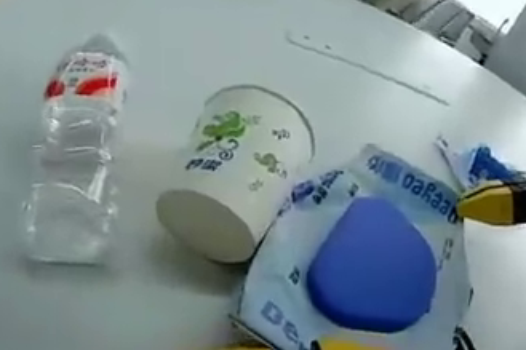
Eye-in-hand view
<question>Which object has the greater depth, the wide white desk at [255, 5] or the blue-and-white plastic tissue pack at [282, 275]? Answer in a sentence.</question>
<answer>Depth comparison of the wide white desk at [255, 5] and the blue-and-white plastic tissue pack at [282, 275]: the farther is the wide white desk.</answer>
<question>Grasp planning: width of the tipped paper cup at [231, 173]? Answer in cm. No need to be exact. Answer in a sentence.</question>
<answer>Width-wise, the tipped paper cup at [231, 173] comes in at 5 cm.</answer>
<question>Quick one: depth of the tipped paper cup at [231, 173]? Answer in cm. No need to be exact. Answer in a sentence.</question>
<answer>From where the picture was taken, the tipped paper cup at [231, 173] is about 15 cm away.</answer>
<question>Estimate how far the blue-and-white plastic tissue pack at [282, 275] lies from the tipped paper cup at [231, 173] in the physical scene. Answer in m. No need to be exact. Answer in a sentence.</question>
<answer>In the real scene, the tipped paper cup at [231, 173] and the blue-and-white plastic tissue pack at [282, 275] are separated by 0.05 m, point to point.</answer>
